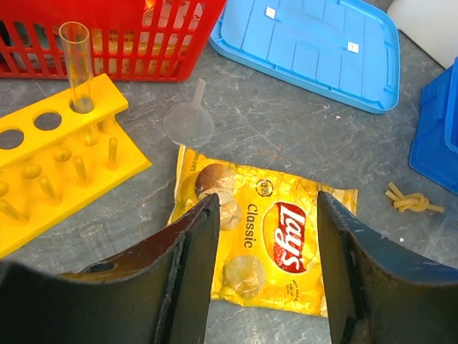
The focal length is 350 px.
**Question:** Relative to the yellow chips bag at (268, 258), tell me if the yellow test tube rack at (62, 168) is right or left in the image.
**Answer:** left

**Question:** To reach the yellow test tube rack at (62, 168), which vertical direction in the picture must the yellow chips bag at (268, 258) travel?
**Answer:** up

